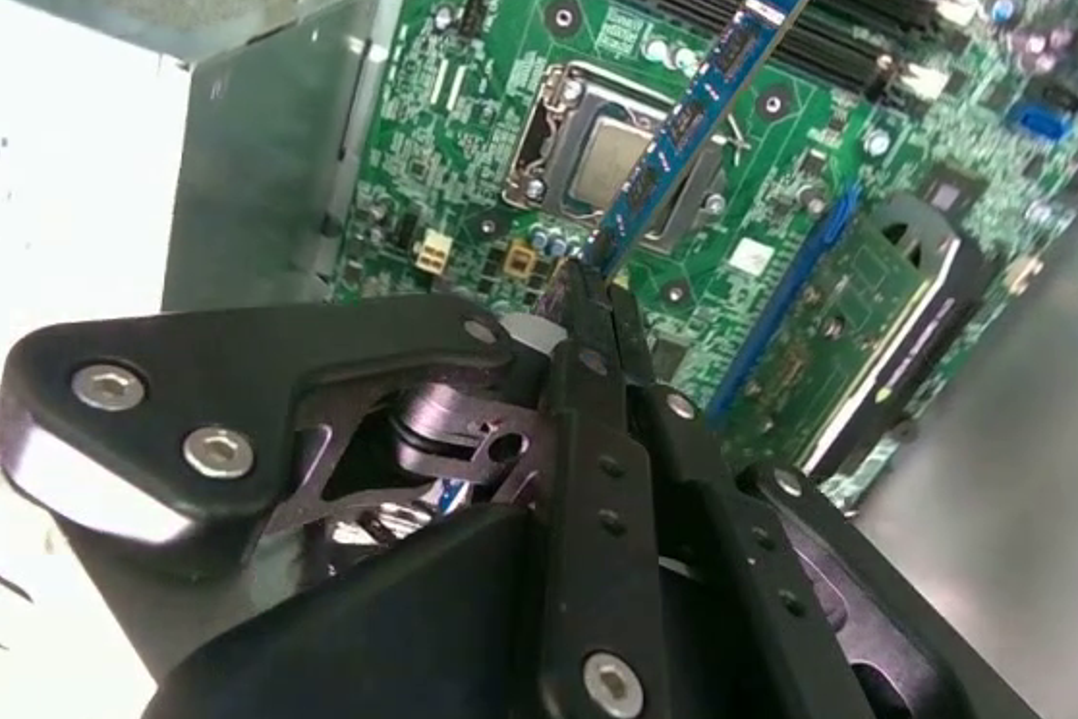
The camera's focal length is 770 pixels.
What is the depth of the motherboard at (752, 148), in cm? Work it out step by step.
Physical size ≈ 24.4 cm
Endpoints: (393, 44), (1059, 237)
Apparent size = √((1059 - 393)² + (237 - 44)²) = 693 px
Depth = focal length · physical size / apparent size = 770 · 24.4 / 693 = 27.1 cm
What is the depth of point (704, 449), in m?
0.122
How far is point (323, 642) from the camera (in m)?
0.064
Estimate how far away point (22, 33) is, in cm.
11.6
